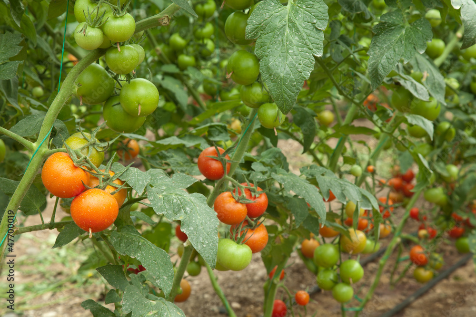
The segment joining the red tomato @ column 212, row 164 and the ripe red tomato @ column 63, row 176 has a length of 10.4 inches.
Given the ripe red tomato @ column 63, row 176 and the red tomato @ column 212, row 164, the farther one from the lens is the red tomato.
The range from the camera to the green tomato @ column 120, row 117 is 28.9 inches.
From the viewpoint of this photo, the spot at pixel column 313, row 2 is 27.1 inches away.
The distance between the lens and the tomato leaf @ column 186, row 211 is 26.3 inches.
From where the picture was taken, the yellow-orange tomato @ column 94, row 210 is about 24.9 inches away.
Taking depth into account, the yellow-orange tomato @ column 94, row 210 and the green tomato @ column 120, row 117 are 6.1 inches apart.
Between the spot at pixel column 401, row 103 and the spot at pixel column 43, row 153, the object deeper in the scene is the spot at pixel column 401, row 103.
